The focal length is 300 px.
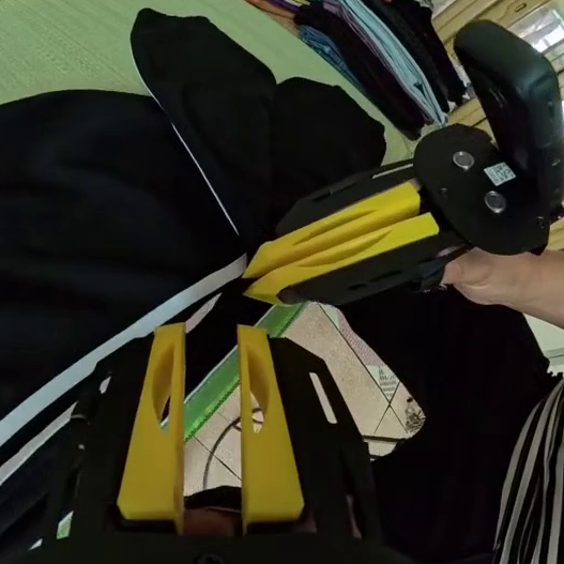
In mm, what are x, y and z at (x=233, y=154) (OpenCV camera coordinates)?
(-32, -95, 216)

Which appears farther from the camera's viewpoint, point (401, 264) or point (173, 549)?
point (401, 264)

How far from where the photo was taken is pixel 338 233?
136 millimetres

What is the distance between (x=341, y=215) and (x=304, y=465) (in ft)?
0.342

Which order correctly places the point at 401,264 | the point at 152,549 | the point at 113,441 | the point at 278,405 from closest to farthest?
the point at 152,549, the point at 113,441, the point at 278,405, the point at 401,264

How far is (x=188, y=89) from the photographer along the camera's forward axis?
202 millimetres

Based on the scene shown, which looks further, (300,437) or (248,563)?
(300,437)

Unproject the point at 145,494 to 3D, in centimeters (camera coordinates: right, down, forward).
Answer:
(-2.9, 4.8, 5.1)

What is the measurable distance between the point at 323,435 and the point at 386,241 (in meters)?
0.083

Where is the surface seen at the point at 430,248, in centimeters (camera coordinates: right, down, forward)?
(6.2, -1.5, 12.0)

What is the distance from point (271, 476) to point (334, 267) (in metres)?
0.091

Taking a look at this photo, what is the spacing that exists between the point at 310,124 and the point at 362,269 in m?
0.187

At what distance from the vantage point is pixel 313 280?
0.136 m

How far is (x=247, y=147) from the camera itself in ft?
0.727

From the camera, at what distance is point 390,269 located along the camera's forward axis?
4.91 inches

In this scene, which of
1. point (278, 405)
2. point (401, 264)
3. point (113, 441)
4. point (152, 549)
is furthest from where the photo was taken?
point (401, 264)

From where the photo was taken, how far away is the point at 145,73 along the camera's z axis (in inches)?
7.17

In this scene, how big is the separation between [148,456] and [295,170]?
0.230 meters

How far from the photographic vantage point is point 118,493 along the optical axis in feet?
0.165

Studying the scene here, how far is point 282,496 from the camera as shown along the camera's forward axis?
0.193 feet

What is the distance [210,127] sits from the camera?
8.19 inches

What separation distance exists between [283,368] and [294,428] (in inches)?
1.01
